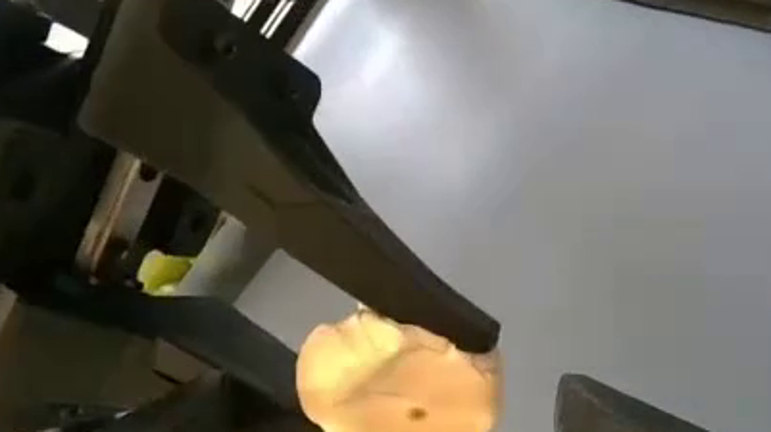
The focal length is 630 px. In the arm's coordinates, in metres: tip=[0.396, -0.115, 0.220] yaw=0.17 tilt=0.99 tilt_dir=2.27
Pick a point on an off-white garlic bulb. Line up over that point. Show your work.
Off-white garlic bulb: pixel (398, 388)
Going straight down, the gripper lands at: (399, 396)
Gap right in the picture ~ 0.009 m
Gap up in the picture ~ -0.003 m
Picture right, in the arm's axes = (cos(yaw), sin(yaw)) = (cos(0.17), sin(0.17)) = (0.986, 0.169)
Picture up, in the arm's axes = (-sin(yaw), cos(yaw)) = (-0.169, 0.986)
Move = gap right * picture right + gap up * picture up = 0.009 * (0.986, 0.169) + (-0.003) * (-0.169, 0.986) = (0.009, -0.001) m
New position = tip + move = (0.396, -0.115) + (0.009, -0.001) = (0.405, -0.116) m
Length of the move = sqrt(0.009**2 + (-0.001)**2) = 0.009 m
Lined up to begin with (within 0.02 m)? 0.009 < 0.02, so yes
